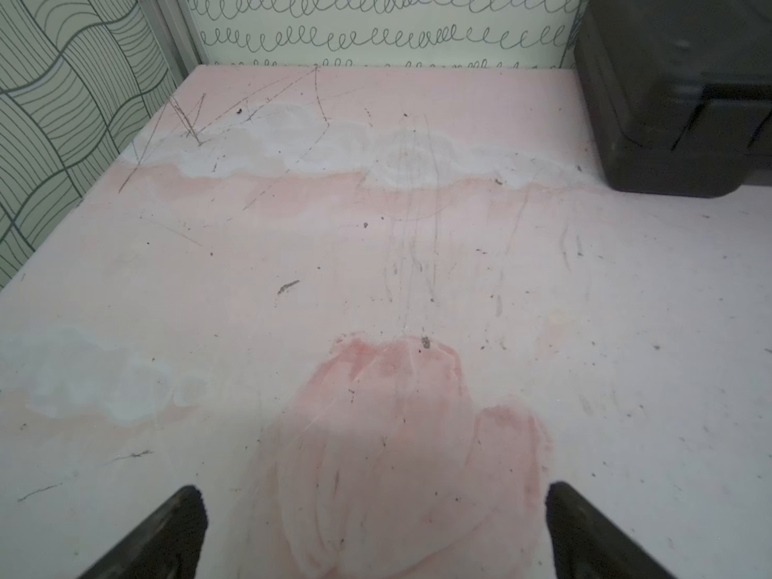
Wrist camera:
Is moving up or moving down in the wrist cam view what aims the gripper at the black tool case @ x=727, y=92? That's a move up.
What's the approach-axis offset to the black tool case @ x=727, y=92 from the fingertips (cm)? 13.5 cm forward.
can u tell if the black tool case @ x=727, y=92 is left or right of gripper Should be right.
